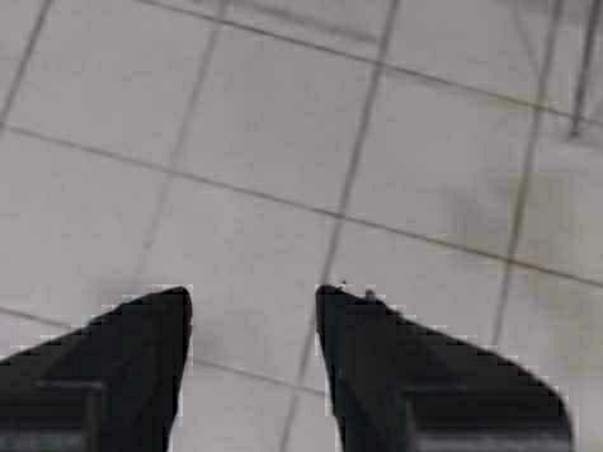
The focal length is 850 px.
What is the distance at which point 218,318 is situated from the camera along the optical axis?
127.8 centimetres

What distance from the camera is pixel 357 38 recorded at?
1.439 metres

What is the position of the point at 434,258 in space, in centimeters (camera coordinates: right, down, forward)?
(21.2, 5.2, 134.5)

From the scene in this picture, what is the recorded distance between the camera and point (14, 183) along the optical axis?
1304 mm

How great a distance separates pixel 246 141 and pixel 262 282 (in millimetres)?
235

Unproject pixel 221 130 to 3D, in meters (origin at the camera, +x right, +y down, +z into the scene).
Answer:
(-0.130, -0.155, 1.367)

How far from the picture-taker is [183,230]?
1.312 meters

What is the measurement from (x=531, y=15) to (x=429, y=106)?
0.256 meters

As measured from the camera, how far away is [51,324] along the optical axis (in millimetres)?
1247

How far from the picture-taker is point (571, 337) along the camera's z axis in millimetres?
1334

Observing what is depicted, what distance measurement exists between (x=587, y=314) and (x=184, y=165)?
0.685 m

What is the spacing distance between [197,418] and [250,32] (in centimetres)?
64.3

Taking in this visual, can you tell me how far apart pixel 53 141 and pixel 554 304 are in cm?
83.8

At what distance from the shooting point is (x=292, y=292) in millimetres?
1302

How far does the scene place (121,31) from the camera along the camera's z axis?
1.396 metres

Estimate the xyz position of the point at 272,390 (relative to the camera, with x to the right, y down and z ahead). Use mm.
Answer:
(-44, 249, 1253)

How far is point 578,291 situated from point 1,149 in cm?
94.7

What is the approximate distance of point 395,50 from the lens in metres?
1.441
